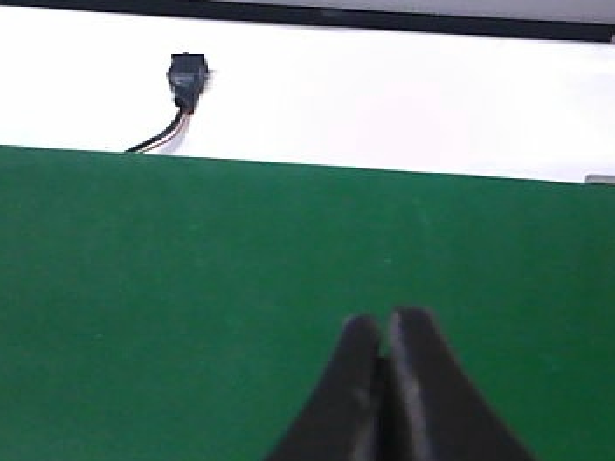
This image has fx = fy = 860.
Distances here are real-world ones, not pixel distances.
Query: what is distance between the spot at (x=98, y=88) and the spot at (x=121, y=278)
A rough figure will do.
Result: About 21 cm.
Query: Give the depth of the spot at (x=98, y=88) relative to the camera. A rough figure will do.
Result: About 53 cm.
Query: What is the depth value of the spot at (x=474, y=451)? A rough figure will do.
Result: About 8 cm.
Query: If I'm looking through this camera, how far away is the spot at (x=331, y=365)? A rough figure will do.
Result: About 10 cm.
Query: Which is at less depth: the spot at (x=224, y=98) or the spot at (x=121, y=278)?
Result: The spot at (x=121, y=278).
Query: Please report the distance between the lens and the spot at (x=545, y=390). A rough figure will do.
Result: About 31 cm.
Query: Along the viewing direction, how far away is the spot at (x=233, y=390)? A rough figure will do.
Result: About 33 cm.
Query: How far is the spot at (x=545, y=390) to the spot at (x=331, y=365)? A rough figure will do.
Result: About 23 cm.
